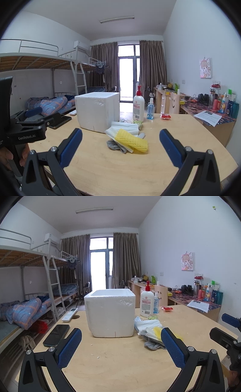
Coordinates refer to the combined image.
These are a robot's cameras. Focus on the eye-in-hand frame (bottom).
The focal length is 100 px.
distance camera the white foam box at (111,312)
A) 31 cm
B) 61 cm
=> A
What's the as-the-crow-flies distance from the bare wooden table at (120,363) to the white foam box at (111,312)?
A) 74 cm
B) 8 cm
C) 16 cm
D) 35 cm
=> C
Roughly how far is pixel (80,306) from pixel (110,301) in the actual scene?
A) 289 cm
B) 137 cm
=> A
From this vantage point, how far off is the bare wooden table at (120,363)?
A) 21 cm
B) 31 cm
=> A
